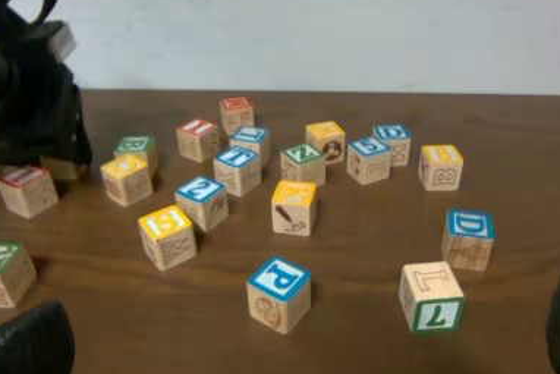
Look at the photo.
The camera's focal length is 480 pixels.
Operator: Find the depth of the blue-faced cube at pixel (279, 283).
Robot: 288 millimetres
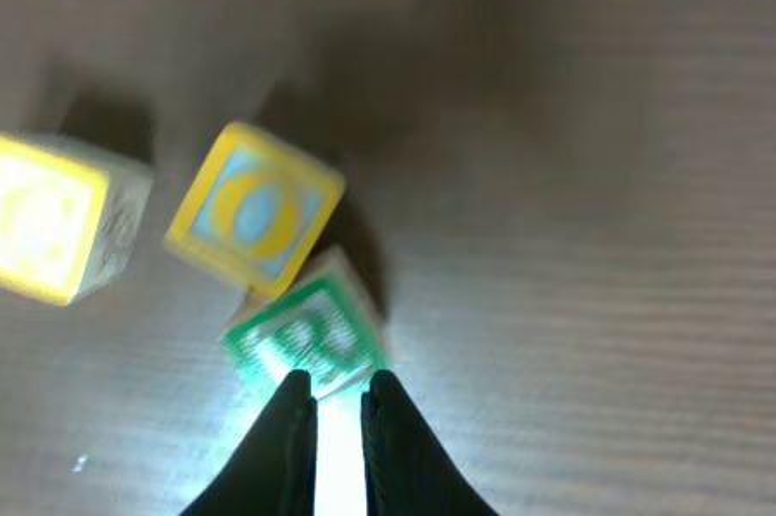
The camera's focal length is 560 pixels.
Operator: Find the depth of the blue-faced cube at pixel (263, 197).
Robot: 124 millimetres
